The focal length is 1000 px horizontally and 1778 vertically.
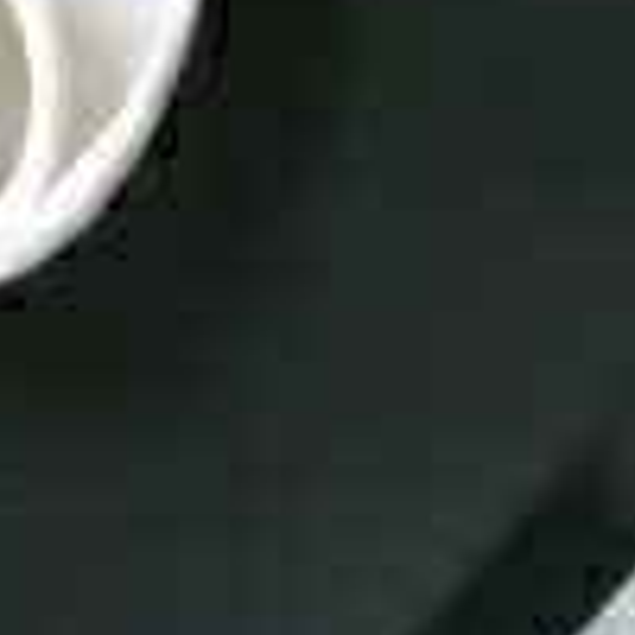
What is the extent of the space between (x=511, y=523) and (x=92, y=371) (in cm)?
8.2

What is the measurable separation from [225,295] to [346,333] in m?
0.023

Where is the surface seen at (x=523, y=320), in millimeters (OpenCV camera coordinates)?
(40, 0, 194)

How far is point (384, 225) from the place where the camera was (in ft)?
0.621

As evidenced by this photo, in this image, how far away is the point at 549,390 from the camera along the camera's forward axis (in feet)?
0.640

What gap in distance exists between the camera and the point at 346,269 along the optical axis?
0.189 metres

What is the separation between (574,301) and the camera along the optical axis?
0.195 metres

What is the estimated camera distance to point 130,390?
18.4cm

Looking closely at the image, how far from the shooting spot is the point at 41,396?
0.596 feet

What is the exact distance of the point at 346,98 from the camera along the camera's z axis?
7.38 inches

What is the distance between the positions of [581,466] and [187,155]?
0.084 meters

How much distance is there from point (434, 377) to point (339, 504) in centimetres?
2.3

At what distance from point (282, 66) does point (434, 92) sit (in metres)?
0.029

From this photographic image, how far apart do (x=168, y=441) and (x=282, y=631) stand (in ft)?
0.098

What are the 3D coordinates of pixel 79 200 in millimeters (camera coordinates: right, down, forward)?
(-35, -10, 149)

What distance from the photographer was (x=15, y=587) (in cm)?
18.2

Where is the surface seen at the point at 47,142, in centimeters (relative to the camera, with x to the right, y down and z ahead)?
(-4.1, -1.5, 15.6)

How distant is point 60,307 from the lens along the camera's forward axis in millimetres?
182
